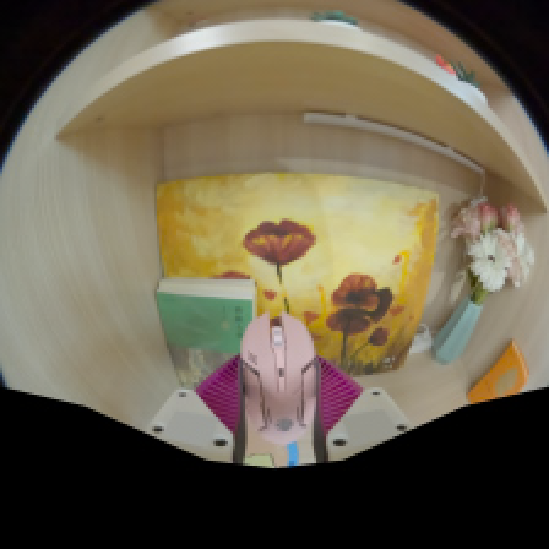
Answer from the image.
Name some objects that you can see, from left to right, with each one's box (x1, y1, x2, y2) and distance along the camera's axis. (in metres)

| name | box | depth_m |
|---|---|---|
| yellow flower painting | [157, 174, 439, 375] | 0.327 |
| green book | [157, 279, 257, 387] | 0.330 |
| white light bar | [304, 113, 485, 174] | 0.243 |
| white power adapter | [409, 324, 434, 353] | 0.446 |

